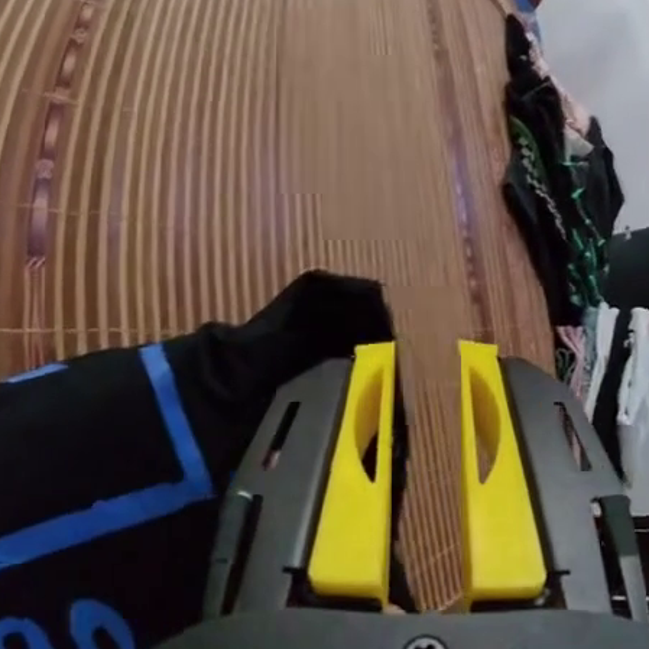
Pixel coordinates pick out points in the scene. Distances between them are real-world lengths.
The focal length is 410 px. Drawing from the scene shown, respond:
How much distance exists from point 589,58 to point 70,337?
4073 millimetres

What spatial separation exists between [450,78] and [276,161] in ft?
1.390

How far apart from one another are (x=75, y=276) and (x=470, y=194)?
51.3 cm

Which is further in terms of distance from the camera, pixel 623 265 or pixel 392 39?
pixel 623 265

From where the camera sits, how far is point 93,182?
0.702 feet

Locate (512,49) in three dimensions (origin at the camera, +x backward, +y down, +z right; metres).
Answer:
(-0.790, -0.677, 0.411)

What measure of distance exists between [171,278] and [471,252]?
420 mm

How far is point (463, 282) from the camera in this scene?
0.510 meters

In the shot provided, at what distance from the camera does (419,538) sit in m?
0.368

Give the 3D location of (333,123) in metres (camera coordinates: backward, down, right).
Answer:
(-0.373, -0.193, 0.001)

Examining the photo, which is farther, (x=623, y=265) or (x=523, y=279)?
(x=623, y=265)

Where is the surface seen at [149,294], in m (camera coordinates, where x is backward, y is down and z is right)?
(-0.234, -0.018, -0.103)

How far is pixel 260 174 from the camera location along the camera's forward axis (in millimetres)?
305

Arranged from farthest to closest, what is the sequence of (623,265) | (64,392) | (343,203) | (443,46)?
1. (623,265)
2. (443,46)
3. (343,203)
4. (64,392)

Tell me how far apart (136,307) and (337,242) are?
0.615ft

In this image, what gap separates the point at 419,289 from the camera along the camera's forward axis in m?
0.441

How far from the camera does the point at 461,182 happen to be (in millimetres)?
543

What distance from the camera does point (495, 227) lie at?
1.901ft

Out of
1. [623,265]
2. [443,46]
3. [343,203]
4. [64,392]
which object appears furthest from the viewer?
[623,265]

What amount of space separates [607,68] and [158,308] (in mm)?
3954

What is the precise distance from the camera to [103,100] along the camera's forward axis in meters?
0.218

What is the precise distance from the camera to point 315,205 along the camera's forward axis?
0.344m

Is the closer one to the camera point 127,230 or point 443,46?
point 127,230
